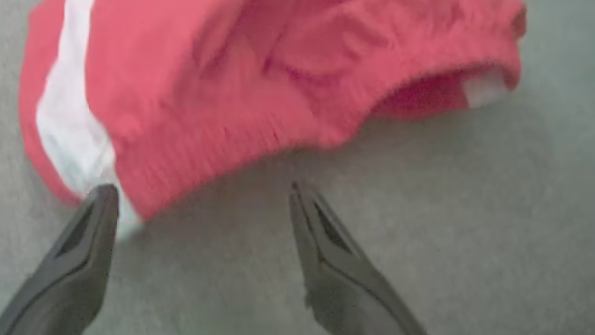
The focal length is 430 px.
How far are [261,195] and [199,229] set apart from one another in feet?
0.096

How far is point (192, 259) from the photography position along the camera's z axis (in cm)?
14.2

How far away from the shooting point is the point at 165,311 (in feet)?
0.421

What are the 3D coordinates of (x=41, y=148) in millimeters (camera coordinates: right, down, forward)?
(-80, -6, 123)

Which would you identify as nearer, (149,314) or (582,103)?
(149,314)

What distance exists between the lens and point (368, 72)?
0.567ft

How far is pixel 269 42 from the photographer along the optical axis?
15.8cm

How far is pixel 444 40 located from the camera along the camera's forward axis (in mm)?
184

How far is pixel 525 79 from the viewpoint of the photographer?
27.9cm

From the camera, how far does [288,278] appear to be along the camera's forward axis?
15.0 centimetres

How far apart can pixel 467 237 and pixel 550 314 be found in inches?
1.43

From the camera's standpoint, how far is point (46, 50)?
0.157 meters

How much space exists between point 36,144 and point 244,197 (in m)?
0.076

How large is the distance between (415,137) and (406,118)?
1.0 cm

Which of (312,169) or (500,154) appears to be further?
(500,154)

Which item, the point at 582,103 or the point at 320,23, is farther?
the point at 582,103

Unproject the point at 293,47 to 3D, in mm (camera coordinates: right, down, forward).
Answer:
(-2, -47, 173)

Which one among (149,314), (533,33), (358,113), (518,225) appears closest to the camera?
(149,314)

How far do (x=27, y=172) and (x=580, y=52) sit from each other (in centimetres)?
35.1

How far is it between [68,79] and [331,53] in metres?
0.101

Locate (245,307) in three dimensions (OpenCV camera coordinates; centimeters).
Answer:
(-1.7, 4.5, 13.9)

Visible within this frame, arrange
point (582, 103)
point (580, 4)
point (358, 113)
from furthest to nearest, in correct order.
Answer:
point (580, 4) → point (582, 103) → point (358, 113)

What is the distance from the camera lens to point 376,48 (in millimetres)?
178
